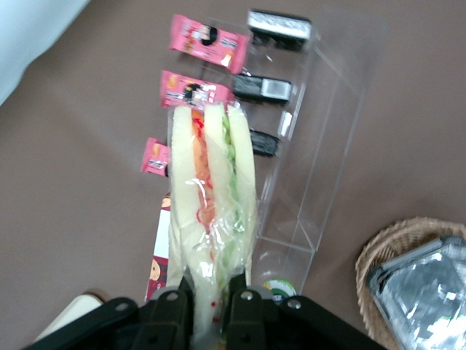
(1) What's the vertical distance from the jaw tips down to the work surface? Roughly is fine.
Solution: Approximately 36 cm.
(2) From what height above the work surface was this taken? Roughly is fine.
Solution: Approximately 50 cm.
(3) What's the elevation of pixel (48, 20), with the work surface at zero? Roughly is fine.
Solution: Approximately 2 cm.
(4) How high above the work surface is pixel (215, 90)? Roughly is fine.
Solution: Approximately 7 cm.
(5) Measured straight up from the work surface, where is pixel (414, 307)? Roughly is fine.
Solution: Approximately 5 cm.
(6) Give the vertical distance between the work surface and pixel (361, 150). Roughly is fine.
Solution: Approximately 0 cm.
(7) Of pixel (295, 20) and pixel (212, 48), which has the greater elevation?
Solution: Pixel (295, 20).
